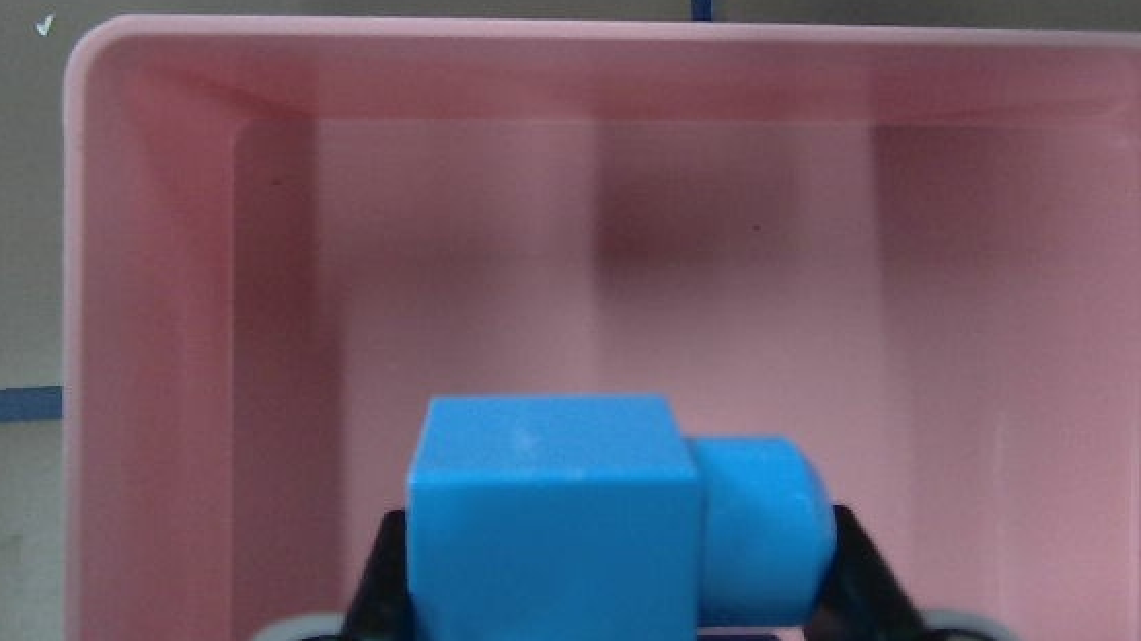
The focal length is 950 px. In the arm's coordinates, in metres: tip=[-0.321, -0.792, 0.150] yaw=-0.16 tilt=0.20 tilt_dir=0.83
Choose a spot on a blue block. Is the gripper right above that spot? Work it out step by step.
Blue block: at (551, 504)
Going straight down, the gripper lands at: (628, 546)
Offset right in the image ≈ -0.017 m
Offset up in the image ≈ 0.018 m
Image right, in the arm's axes = (cos(yaw), sin(yaw)) = (cos(-0.16), sin(-0.16)) = (0.987, -0.159)
Image up, in the arm's axes = (-sin(yaw), cos(yaw)) = (0.159, 0.987)
Move = offset right × image right + offset up × image up = -0.017 × (0.987, -0.159) + 0.018 × (0.159, 0.987) = (-0.014, 0.020) m
Goal = tip + move = (-0.321, -0.792) + (-0.014, 0.020) = (-0.335, -0.772) m
Distance to move = √((-0.014)² + 0.020²) = 0.024 m
Lined up (within 0.02 m)? 0.024 ≥ 0.02, so no
